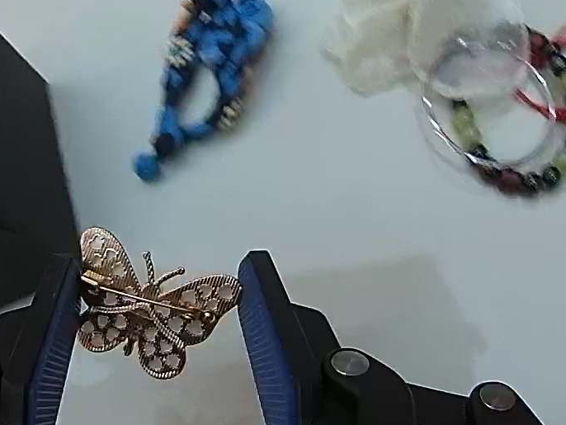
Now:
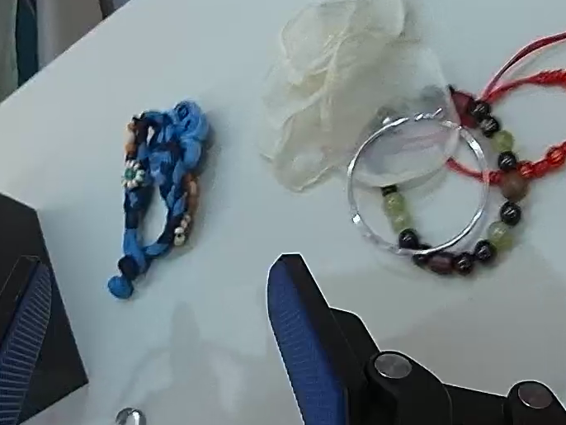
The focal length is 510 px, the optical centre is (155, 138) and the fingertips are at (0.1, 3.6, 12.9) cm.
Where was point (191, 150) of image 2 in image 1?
[255, 35]
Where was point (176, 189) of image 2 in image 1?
[235, 70]
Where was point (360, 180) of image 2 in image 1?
[434, 89]
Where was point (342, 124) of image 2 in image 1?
[424, 34]
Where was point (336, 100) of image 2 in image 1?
[425, 7]
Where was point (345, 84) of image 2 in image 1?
out of view
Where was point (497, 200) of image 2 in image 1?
[562, 132]
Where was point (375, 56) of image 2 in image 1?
out of view
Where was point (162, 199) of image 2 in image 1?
[213, 79]
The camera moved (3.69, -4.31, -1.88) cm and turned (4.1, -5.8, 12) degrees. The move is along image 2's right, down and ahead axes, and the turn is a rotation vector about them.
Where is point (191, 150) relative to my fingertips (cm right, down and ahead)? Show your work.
Match in image 1: (255, 35)
Lens distortion: small
Without the rotation = (255, 35) rotated by (-4.1, 5.8, -12) degrees = (287, 46)
Parallax in y = 46 - 150 = -104 px
Pixels from centre = 46 - 138 = -92 px
Depth = (focal length · move down - pixels from centre · move ahead) / parallax = (510 · (-4.31) - (-92) · (-1.88)) / (-104) = (-2198.1 - 172.96) / (-104) = -2371.06 / (-104) = 22.8 cm
Right of the camera = (x - centre x) · depth / focal length = (191 - 155) · 22.8 / 510 = 1.6 cm
Down from the camera = (y - centre y) · depth / focal length = (150 - 138) · 22.8 / 510 = 0.5 cm
From the fingertips = (right, down, depth) - fingertips = (1.6, 0.5, 22.8) - (0.1, 3.6, 12.9) = (1.5, -3.1, 9.9) cm
Between the fingers? no
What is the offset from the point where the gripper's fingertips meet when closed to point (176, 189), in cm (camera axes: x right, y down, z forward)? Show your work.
Match in image 1: (235, 70)
Lens distortion: small
Without the rotation = (235, 70) rotated by (-4.1, 5.8, -12) degrees = (275, 85)
Parallax in y = 85 - 189 = -104 px
Pixels from centre = 85 - 138 = -53 px
Depth = (focal length · move down - pixels from centre · move ahead) / parallax = (510 · (-4.31) - (-53) · (-1.88)) / (-104) = (-2198.1 - 99.64) / (-104) = -2297.74 / (-104) = 22.1 cm
Right of the camera = (x - centre x) · depth / focal length = (176 - 155) · 22.1 / 510 = 0.9 cm
Down from the camera = (y - centre y) · depth / focal length = (189 - 138) · 22.1 / 510 = 2.2 cm
From the fingertips = (right, down, depth) - fingertips = (0.9, 2.2, 22.1) - (0.1, 3.6, 12.9) = (0.8, -1.4, 9.2) cm
Between the fingers? no
